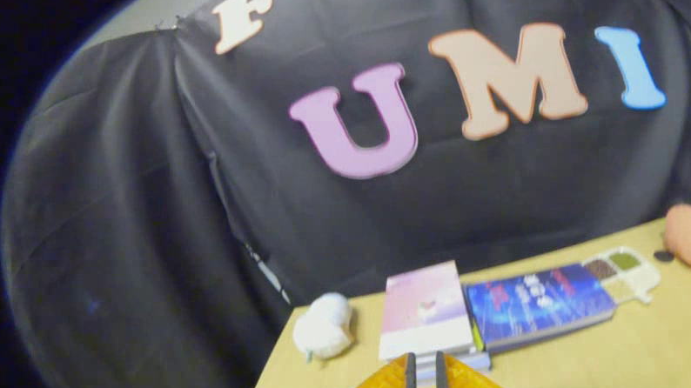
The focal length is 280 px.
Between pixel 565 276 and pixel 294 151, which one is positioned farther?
pixel 294 151

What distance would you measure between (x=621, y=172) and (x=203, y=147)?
3.998 ft

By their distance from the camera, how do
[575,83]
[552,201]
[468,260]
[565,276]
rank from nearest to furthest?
[565,276]
[575,83]
[552,201]
[468,260]

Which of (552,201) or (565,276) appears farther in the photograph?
(552,201)

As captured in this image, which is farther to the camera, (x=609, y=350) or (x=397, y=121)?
(x=397, y=121)

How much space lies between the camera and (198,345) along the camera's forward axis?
0.580m

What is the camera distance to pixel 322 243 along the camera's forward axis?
0.850 metres

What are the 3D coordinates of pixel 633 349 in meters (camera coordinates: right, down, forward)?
(0.431, 0.256, 0.200)

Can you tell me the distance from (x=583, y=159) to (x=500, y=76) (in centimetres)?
32.1

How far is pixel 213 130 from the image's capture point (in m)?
0.813

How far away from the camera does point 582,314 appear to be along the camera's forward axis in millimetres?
303

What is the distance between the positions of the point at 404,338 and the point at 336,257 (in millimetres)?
477

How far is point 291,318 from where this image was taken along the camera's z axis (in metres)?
0.807

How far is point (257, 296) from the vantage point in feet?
2.680

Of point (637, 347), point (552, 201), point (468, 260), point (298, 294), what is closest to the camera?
point (637, 347)

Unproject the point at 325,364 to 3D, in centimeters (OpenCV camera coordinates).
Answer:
(-7.2, 42.4, 53.5)

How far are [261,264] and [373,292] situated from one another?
383 mm

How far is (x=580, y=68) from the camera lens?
466 millimetres

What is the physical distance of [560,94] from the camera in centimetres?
51.0

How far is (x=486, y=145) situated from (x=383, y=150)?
253 mm

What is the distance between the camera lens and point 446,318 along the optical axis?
40.3cm

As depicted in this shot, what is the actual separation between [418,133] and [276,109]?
39.2cm

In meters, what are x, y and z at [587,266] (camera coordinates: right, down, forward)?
(0.517, 0.160, 0.437)
